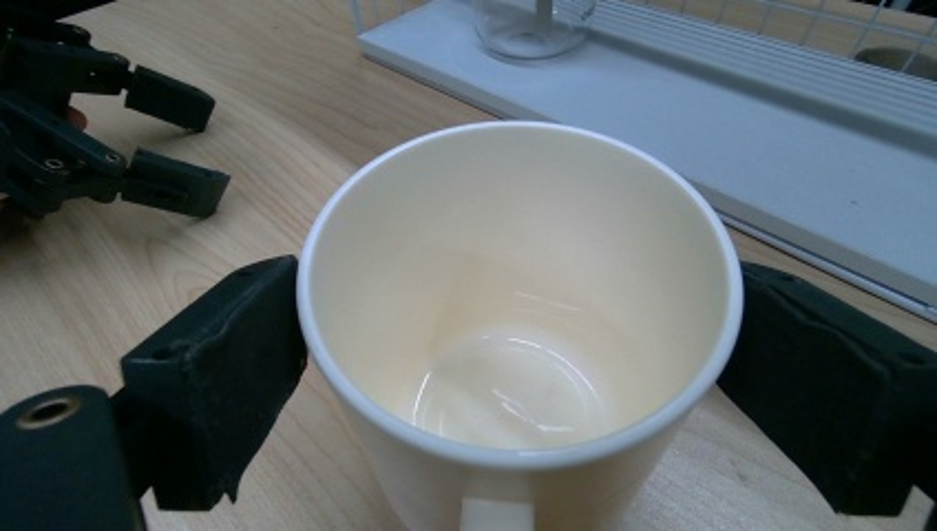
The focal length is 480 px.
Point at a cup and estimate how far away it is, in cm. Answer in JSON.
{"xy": [518, 284], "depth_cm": 14.4}
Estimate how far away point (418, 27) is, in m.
0.322
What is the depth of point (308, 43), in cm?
35.2
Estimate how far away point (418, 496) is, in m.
0.078
